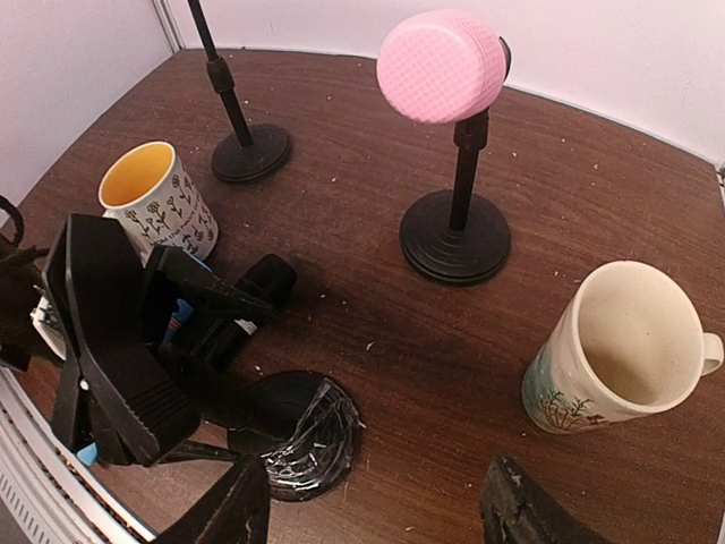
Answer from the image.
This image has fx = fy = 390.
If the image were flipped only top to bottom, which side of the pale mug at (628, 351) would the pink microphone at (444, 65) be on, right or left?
left
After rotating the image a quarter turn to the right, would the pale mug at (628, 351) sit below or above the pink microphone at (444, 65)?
below
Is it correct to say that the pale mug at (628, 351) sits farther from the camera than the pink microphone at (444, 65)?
yes
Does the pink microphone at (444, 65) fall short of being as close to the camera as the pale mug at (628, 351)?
no
